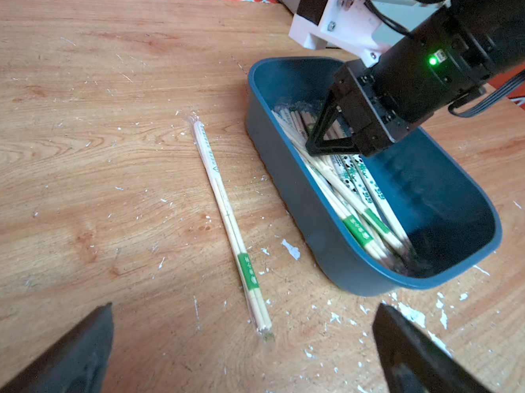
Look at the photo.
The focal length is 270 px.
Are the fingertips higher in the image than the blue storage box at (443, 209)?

no

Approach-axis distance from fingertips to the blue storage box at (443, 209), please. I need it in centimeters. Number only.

15.7

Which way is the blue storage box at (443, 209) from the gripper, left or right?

right

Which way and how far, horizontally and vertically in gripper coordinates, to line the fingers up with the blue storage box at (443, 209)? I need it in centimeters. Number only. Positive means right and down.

20.4, 6.5

